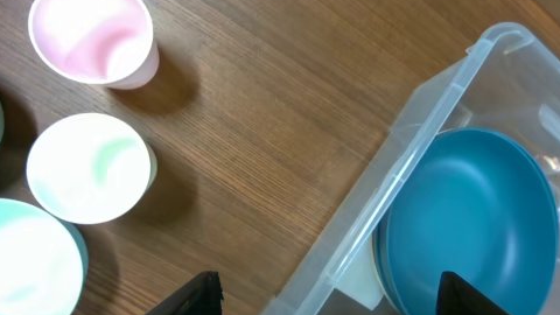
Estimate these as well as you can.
How far do the arm's fingertips sit from the pink cup, in m? Answer: 0.322 meters
In gripper-forward terms, how far away is the container at (509,91) from the tips, in m? Answer: 0.262 meters
Determine if the container at (509,91) is positioned left of the end effector. Reply YES or NO. Answer: NO
